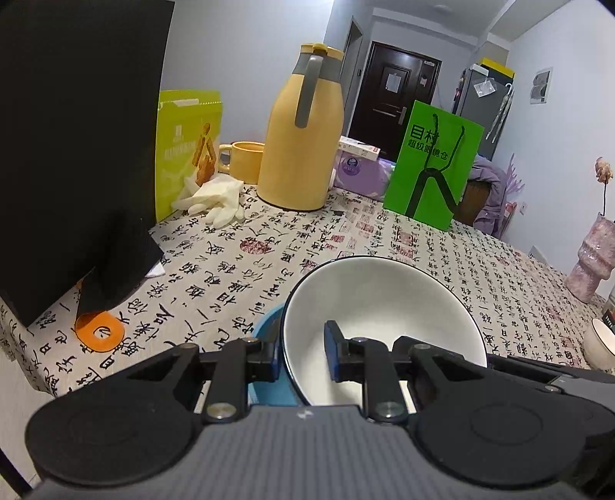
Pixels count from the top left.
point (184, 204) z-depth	44 centimetres
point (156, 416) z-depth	5 centimetres
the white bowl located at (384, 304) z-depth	18 centimetres
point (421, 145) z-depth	59 centimetres
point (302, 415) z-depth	6 centimetres
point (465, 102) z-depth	243 centimetres
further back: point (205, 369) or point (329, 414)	point (205, 369)
